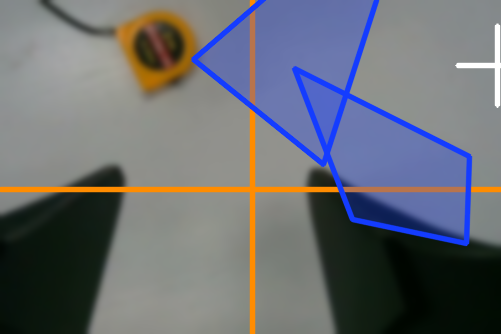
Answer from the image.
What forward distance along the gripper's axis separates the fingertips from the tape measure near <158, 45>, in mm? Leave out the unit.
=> 159
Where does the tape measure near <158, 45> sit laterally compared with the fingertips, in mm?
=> 51 left
